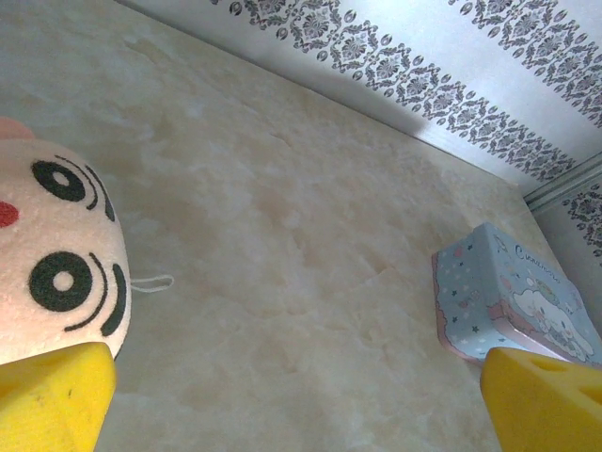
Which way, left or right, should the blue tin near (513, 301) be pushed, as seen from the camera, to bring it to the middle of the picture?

left

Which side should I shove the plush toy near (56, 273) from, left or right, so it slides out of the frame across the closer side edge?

right

